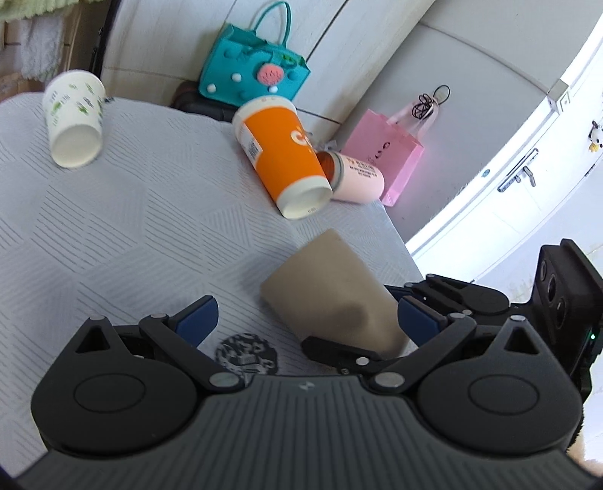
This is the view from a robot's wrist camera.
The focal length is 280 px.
### Give me the range from the camera to the surface at [385, 25].
Around 0.869 metres

### Work out how far the surface at [297, 45] is from the camera's viewpoint.
Around 0.855 metres

### Determine the distance from the surface at [297, 45] to the surface at [385, 25].
Around 0.387 metres

### Say the depth of the surface at [529, 155].
Around 0.706 metres

### Estimate the camera's range to the surface at [197, 144].
Around 0.304 metres

### How far back from the lens is the surface at [475, 39]?
Around 0.709 metres

### Between the surface at [209, 87] and the surface at [202, 171], which is nearer the lens?
The surface at [202, 171]

